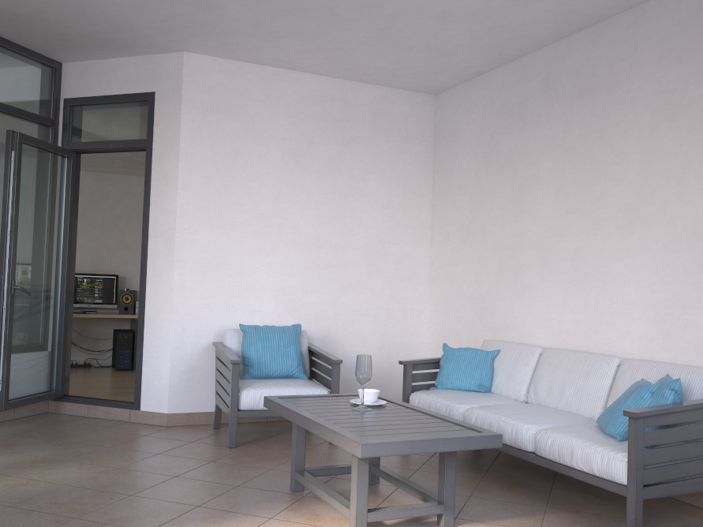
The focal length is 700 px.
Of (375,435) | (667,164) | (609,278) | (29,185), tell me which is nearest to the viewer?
(375,435)

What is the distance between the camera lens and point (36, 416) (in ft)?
18.1

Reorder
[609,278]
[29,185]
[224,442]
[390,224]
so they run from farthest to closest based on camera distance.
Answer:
[390,224]
[29,185]
[224,442]
[609,278]

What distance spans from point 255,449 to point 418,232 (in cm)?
254

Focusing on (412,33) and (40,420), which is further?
(40,420)

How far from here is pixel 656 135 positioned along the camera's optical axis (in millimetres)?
4125

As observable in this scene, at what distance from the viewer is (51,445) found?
181 inches

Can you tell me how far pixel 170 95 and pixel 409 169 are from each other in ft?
7.08

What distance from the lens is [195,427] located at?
5.36 m

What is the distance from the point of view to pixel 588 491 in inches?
156

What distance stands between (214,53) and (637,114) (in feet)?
10.3

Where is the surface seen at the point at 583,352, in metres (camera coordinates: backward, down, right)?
(-4.33, 0.55, 1.43)

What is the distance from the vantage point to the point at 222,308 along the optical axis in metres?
5.53

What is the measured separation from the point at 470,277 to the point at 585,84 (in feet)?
5.89

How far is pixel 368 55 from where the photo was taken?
17.7ft

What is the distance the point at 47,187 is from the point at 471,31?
134 inches

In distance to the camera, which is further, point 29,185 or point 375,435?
point 29,185

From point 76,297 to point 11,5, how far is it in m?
5.47

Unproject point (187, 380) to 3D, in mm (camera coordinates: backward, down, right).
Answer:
(-5404, 906, -1269)

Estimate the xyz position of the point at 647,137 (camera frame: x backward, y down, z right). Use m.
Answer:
(-4.19, -0.75, 1.77)

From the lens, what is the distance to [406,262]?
6.25 meters

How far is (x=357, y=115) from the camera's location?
19.9ft

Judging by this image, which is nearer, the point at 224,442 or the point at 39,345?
the point at 224,442
